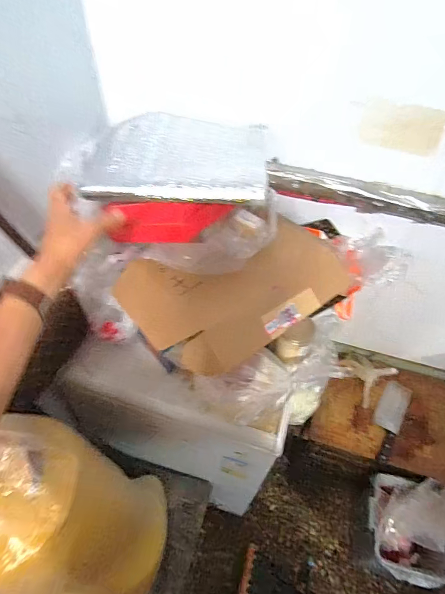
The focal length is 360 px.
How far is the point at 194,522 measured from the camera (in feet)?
3.363

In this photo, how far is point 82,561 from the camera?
69.0cm

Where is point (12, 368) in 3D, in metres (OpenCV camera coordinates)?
(-0.224, 0.076, 0.386)

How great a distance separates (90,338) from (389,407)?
951 mm

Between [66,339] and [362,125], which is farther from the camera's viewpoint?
[362,125]

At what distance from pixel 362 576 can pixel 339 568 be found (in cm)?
8.0

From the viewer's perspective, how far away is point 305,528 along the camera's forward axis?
137.2 centimetres

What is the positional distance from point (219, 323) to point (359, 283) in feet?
1.358

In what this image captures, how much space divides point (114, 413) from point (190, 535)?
0.399 meters

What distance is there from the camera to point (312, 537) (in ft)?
4.448

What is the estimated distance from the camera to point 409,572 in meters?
1.063

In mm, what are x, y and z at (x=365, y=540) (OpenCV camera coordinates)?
(531, 902, 1340)

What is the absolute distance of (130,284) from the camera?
72.2 cm

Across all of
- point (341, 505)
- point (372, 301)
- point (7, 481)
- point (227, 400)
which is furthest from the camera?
point (341, 505)

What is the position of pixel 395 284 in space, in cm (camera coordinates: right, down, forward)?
(50.5, -3.6, 105.7)

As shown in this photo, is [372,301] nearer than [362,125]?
No

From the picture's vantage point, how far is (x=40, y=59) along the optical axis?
74.3 centimetres

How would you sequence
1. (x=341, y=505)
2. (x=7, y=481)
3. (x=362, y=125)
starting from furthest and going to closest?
(x=341, y=505) → (x=362, y=125) → (x=7, y=481)

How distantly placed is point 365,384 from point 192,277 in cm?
78.8

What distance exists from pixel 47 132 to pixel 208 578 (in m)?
1.500

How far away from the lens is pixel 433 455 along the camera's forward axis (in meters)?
1.159

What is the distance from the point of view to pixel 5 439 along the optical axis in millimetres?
576

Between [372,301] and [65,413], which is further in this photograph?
[372,301]
